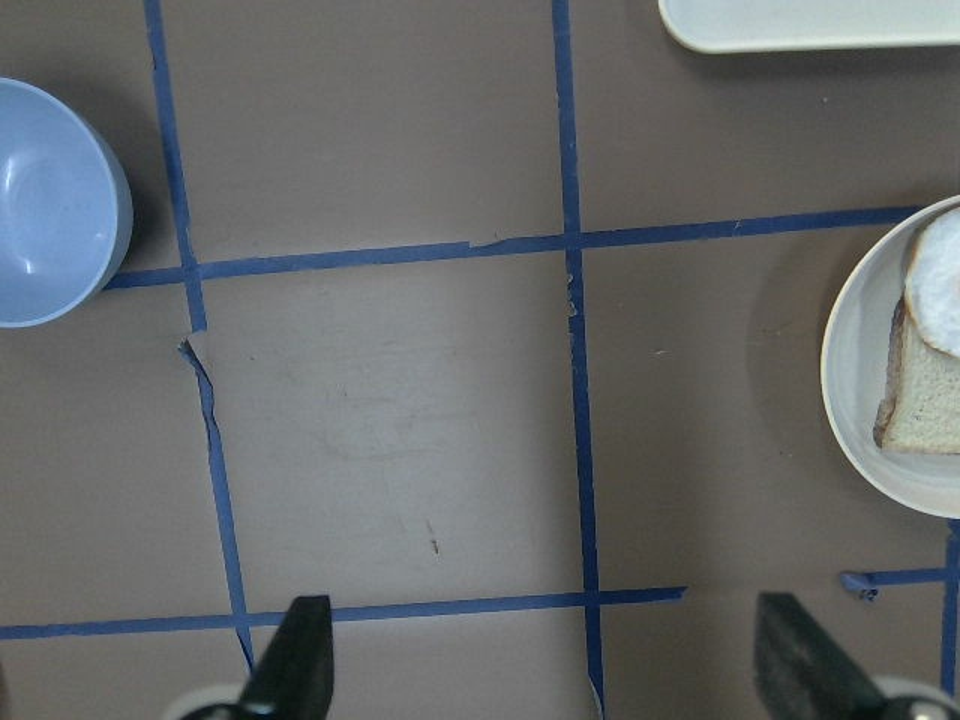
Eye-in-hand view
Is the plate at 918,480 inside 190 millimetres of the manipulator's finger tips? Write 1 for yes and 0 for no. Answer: 0
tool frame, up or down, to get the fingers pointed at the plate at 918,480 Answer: down
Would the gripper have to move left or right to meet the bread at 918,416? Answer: right
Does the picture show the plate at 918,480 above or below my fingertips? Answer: above
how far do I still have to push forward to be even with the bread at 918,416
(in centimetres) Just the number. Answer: 27.0
